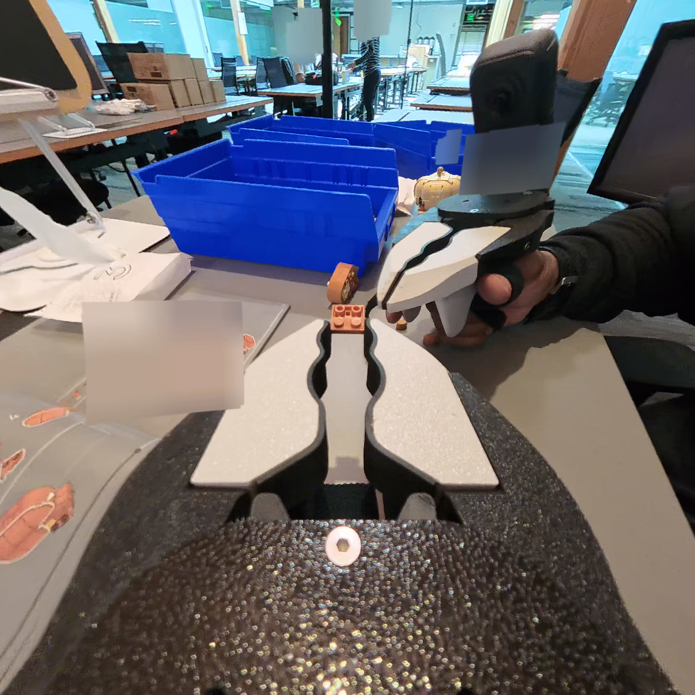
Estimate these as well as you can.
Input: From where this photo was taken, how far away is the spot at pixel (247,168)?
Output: Roughly 49.5 cm
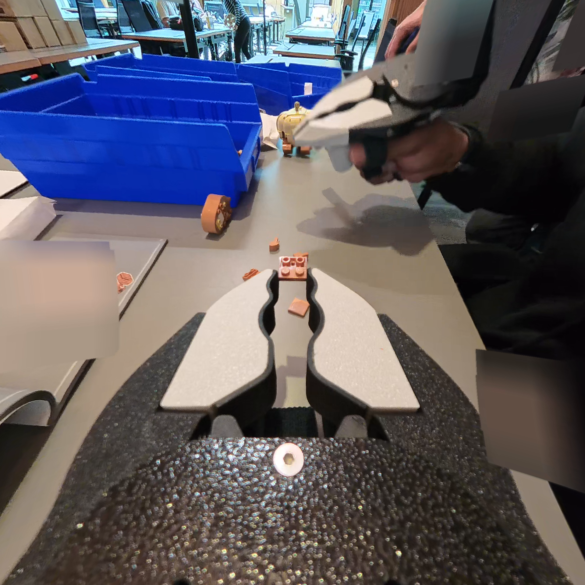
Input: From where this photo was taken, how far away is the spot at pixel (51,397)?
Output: Roughly 15.6 cm
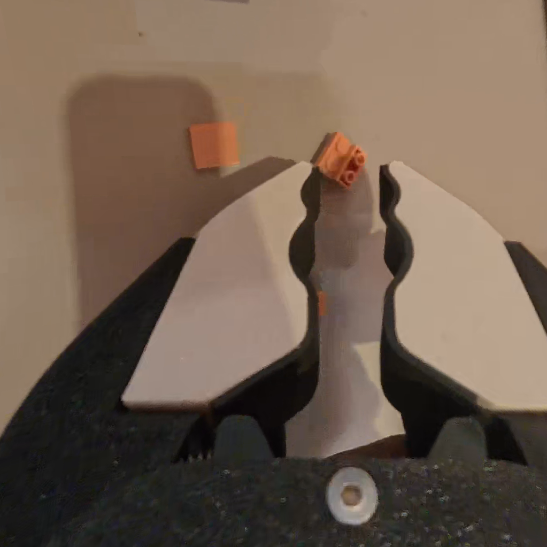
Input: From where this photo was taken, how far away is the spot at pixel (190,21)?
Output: Roughly 15.4 cm
